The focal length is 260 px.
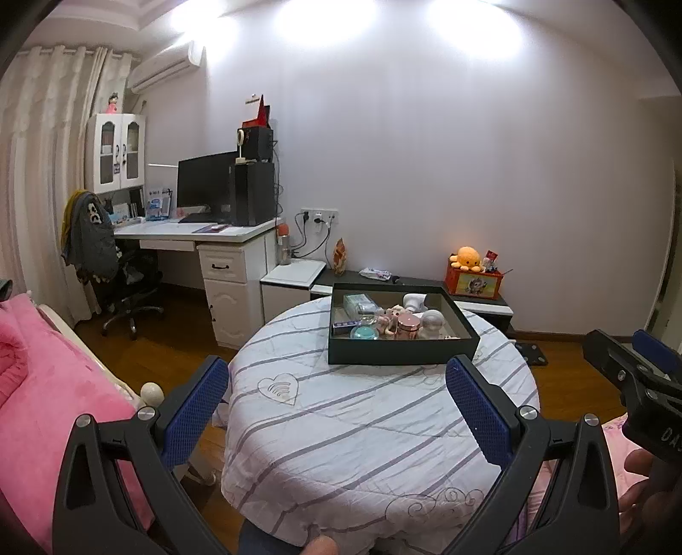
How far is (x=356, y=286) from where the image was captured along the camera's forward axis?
0.63 meters

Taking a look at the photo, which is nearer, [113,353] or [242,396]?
[242,396]

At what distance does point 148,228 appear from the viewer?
1500 millimetres

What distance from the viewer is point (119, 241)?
142.4 centimetres

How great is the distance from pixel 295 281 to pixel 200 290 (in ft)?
3.69

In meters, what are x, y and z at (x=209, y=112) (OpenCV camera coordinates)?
(-0.936, -1.260, 1.511)

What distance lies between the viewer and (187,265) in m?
2.03

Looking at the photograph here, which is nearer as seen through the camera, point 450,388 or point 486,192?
point 450,388

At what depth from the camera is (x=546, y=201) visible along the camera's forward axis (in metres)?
1.27

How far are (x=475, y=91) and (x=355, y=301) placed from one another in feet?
5.18

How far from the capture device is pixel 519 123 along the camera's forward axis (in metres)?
1.14

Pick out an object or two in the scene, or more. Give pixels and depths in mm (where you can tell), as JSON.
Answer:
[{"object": "pink bed", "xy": [47, 384]}, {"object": "clear pack", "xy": [356, 302]}, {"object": "pink jar", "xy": [408, 327], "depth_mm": 466}, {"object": "round table", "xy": [362, 426], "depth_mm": 314}, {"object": "office chair", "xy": [122, 281], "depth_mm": 1386}, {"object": "white desk", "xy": [204, 238], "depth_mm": 1257}]

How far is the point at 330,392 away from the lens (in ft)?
1.22

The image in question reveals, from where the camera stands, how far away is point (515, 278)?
1.51 metres

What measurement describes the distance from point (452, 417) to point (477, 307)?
1.15 metres

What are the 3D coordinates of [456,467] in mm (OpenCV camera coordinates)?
(150, 229, 237)

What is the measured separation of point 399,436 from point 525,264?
172.1cm

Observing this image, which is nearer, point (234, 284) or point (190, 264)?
point (234, 284)
